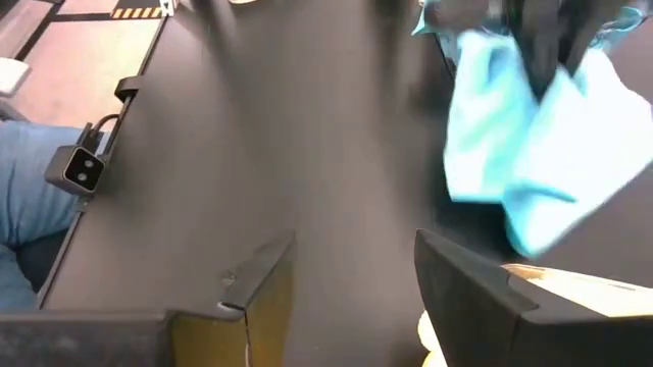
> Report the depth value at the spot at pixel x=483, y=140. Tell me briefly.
I'd say 28.4 cm.
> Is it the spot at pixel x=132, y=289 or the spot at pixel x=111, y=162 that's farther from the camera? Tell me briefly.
My answer is the spot at pixel x=111, y=162.
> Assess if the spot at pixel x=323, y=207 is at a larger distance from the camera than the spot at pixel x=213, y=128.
No.
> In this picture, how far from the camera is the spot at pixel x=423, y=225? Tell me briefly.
Somewhere near 33.8 cm.
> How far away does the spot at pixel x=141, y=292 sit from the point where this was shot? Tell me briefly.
Roughly 33.4 cm from the viewpoint.
